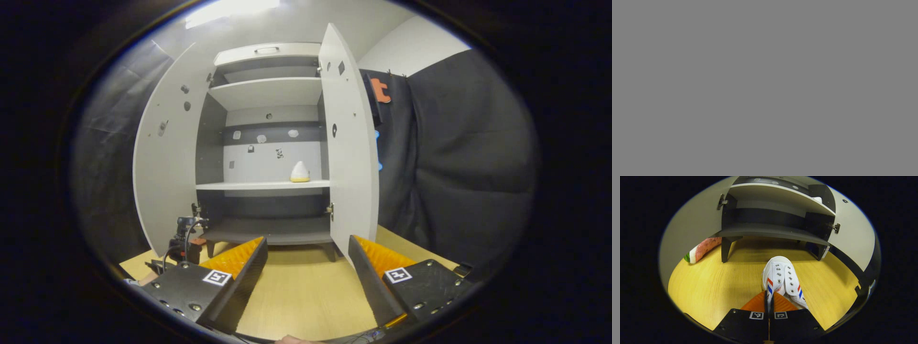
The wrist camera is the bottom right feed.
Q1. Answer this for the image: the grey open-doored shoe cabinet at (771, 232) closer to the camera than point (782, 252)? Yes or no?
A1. yes

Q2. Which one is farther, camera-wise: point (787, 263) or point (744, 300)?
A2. point (787, 263)

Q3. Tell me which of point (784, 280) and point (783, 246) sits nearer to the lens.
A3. point (784, 280)

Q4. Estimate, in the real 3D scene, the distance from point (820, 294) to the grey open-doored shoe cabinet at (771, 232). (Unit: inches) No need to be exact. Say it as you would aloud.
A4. eleven inches

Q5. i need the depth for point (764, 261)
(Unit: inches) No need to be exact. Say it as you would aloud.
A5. eleven inches

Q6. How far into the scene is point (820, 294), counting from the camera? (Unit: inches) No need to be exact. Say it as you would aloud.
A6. seven inches

